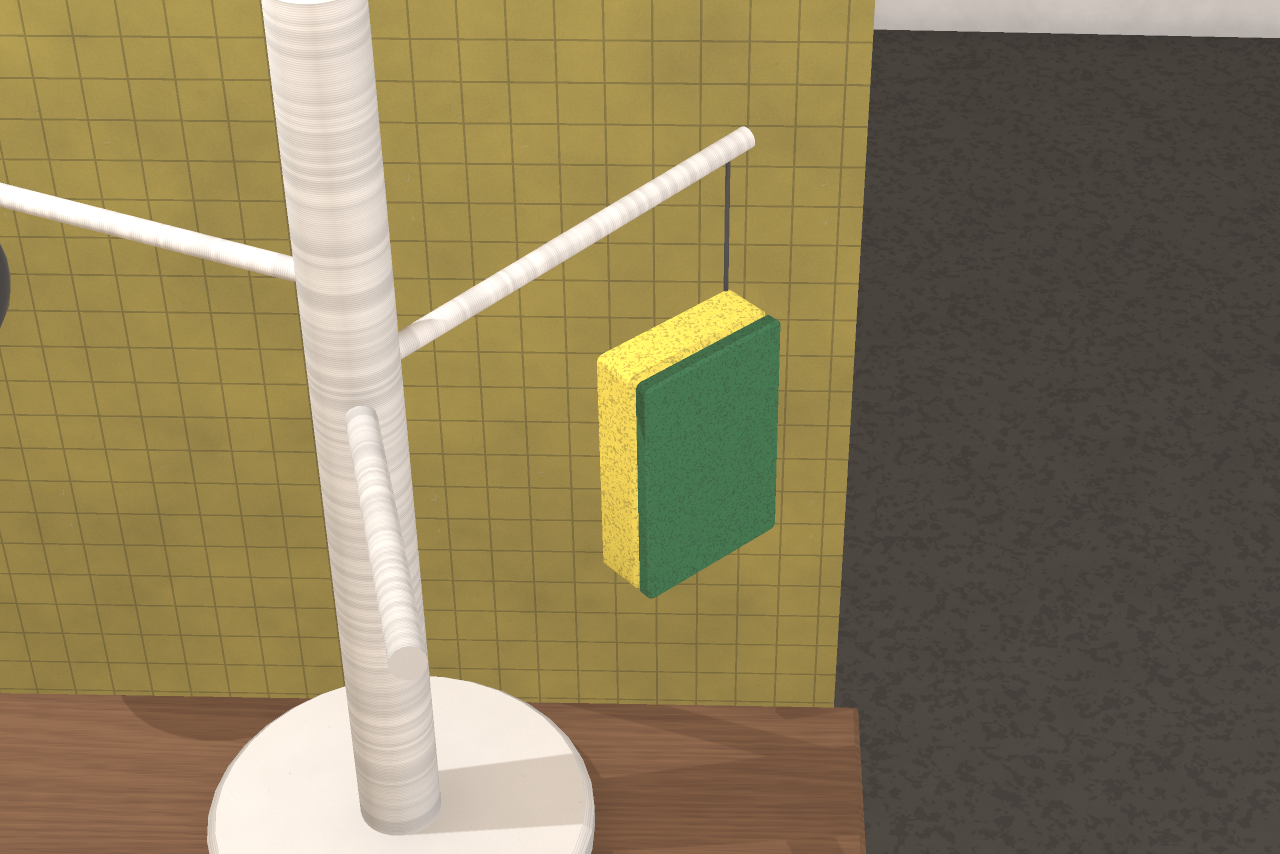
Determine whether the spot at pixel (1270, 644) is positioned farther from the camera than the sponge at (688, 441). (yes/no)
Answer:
Yes.
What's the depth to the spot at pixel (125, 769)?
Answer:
80.1 cm.
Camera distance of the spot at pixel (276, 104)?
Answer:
59.7 cm.
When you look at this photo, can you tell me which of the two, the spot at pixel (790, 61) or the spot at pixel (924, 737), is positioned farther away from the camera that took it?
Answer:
The spot at pixel (924, 737).
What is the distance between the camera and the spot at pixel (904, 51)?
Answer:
288.4 cm.
